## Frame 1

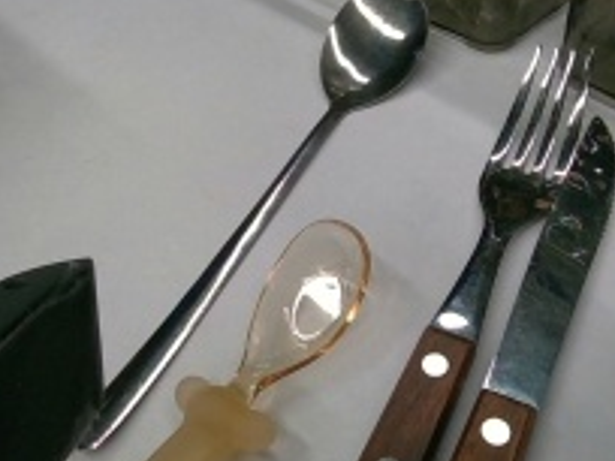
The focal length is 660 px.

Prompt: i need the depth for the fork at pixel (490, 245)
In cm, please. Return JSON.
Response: {"estimate_cm": 17.4}

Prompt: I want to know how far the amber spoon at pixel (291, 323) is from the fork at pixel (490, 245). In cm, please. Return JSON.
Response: {"estimate_cm": 5.7}

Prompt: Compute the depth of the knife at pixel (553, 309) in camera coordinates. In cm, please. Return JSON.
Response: {"estimate_cm": 15.7}

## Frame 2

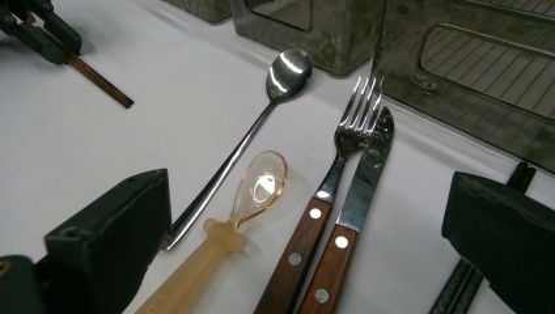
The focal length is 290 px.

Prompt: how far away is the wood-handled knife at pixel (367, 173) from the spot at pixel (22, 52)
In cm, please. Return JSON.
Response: {"estimate_cm": 41.6}

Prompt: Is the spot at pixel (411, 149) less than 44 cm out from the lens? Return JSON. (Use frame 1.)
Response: {"estimate": true}

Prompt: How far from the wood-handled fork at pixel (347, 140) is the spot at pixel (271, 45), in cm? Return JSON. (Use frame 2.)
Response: {"estimate_cm": 14.2}

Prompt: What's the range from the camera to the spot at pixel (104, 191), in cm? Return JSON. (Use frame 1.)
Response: {"estimate_cm": 21.4}

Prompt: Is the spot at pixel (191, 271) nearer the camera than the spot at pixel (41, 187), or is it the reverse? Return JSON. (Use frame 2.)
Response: {"estimate": "spot at pixel (191, 271)"}

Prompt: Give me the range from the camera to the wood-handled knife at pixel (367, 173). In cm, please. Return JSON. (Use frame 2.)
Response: {"estimate_cm": 16.9}

